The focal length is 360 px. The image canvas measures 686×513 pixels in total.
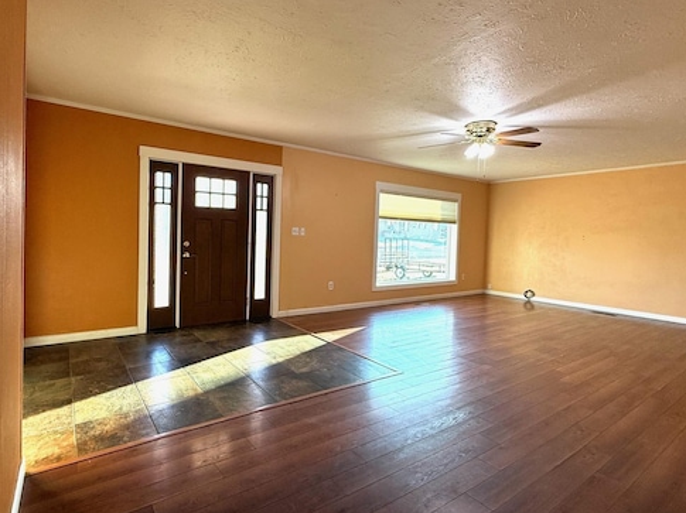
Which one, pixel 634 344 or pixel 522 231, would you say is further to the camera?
pixel 522 231

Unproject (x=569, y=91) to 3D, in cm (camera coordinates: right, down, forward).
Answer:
(179, -134, 311)

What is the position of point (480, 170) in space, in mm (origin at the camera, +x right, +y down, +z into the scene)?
(2353, -1541, 6661)

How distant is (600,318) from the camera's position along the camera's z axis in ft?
20.0

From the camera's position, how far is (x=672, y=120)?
12.7 ft

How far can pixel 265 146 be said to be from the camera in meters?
4.73

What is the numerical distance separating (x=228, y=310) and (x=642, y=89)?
4.59 m

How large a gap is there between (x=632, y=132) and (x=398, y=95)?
111 inches

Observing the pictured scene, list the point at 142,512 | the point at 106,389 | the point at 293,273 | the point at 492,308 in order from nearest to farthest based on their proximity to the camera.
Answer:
the point at 142,512 → the point at 106,389 → the point at 293,273 → the point at 492,308

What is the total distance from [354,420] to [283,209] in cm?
320

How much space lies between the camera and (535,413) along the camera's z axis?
2729mm

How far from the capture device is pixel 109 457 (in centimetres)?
182

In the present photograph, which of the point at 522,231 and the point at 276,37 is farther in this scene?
the point at 522,231

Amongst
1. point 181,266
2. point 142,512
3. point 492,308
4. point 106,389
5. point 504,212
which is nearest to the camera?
point 142,512

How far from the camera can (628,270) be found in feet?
20.9

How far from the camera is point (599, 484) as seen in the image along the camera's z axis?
2.04m

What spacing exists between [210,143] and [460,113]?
2.84 meters

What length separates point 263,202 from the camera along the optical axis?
4827 millimetres

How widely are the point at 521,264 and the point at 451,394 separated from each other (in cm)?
548

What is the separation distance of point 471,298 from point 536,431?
5.11 m

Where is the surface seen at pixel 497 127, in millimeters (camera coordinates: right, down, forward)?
(1602, -1384, 4032)

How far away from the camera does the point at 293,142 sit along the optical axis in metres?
4.83

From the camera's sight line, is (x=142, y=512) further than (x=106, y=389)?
No
